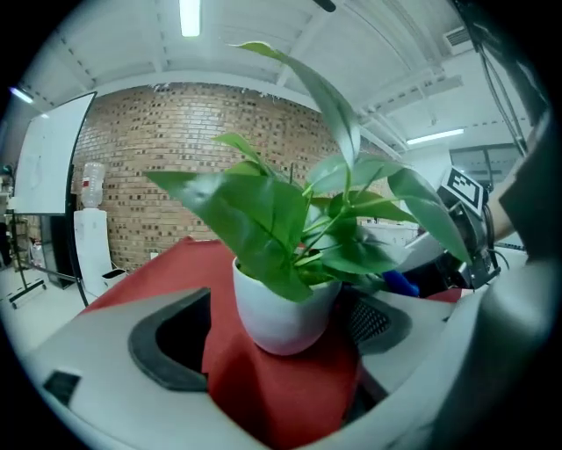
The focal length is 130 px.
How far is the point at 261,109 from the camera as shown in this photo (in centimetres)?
144.2

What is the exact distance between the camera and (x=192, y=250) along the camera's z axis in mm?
352

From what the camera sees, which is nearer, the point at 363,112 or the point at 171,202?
the point at 171,202

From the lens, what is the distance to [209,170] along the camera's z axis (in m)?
1.290

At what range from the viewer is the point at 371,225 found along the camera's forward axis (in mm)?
2141

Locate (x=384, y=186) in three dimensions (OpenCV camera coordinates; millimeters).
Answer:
(2374, -837, 2592)

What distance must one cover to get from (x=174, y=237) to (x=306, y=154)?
193.7cm

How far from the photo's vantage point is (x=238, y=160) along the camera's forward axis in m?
1.399

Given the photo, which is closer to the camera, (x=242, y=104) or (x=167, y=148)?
(x=167, y=148)

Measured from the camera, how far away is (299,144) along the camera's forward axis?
168.5cm

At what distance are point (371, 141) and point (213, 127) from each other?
10.190 feet

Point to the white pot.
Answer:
[274, 302]

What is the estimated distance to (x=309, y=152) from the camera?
175.1 centimetres

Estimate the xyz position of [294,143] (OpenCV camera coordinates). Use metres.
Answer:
(0.177, -1.078, 1.655)

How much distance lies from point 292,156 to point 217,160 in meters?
0.944

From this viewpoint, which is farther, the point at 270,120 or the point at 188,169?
the point at 270,120

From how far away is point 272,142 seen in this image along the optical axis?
153.6cm

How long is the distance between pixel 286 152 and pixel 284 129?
1.129ft
